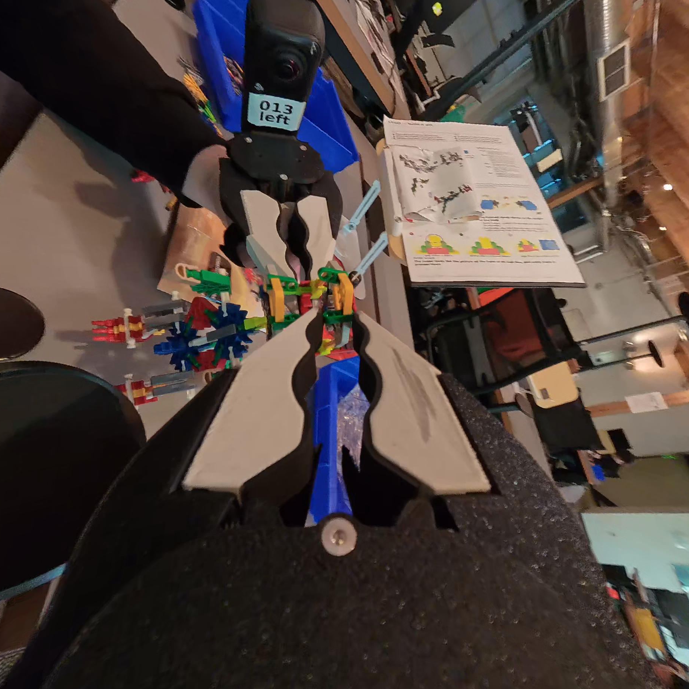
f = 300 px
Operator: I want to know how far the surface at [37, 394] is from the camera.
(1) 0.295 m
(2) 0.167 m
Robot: 2
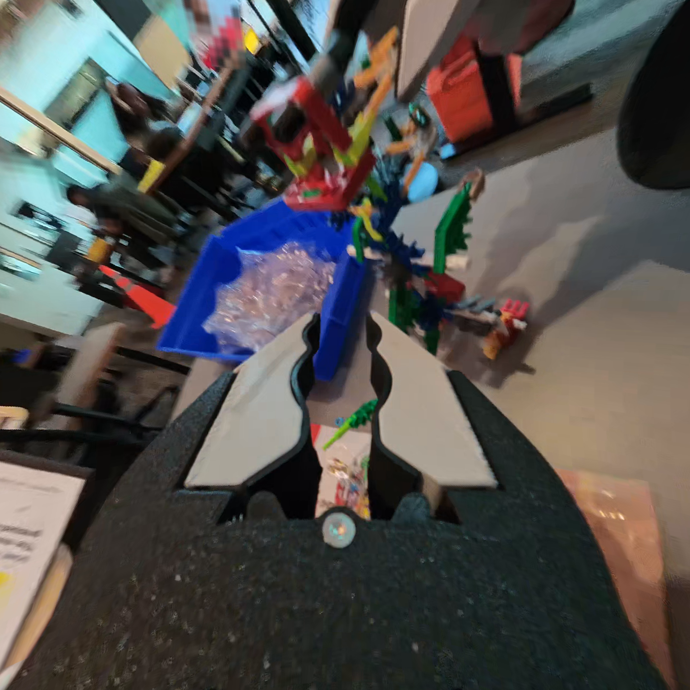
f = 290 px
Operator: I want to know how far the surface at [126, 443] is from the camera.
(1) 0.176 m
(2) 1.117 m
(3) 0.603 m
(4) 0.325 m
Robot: 2
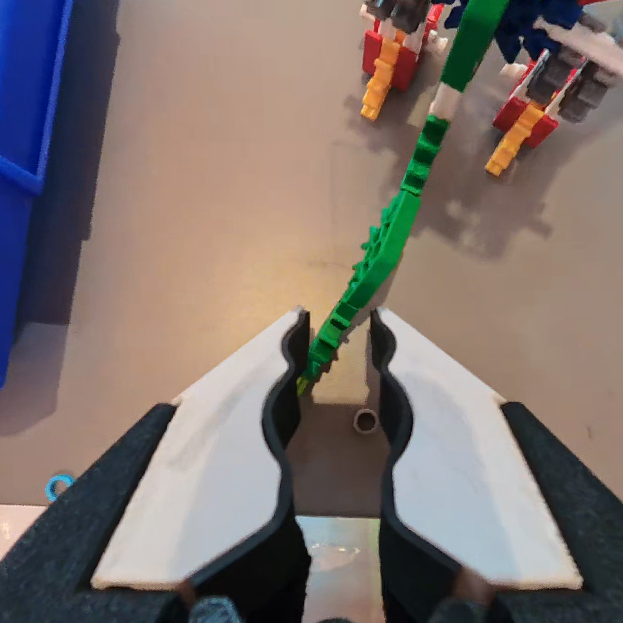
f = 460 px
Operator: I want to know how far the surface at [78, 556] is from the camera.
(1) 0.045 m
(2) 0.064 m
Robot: 2
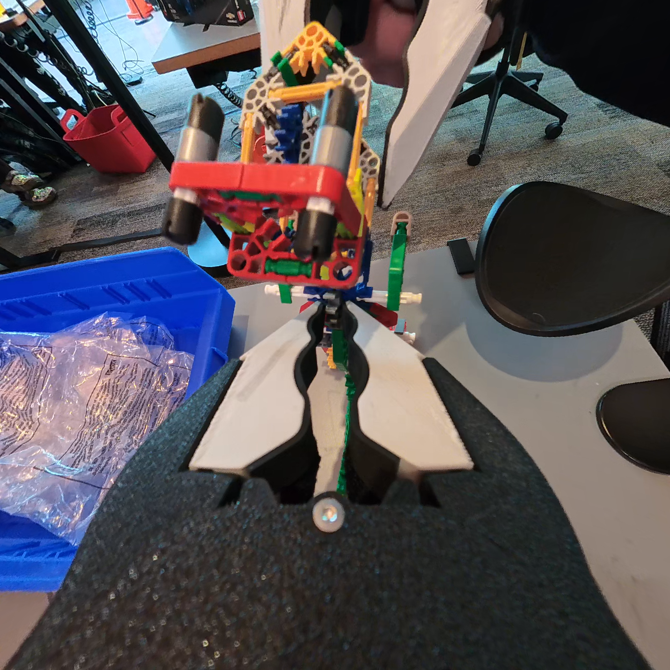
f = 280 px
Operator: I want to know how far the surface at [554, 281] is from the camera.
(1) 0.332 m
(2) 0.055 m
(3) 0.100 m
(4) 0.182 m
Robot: 4
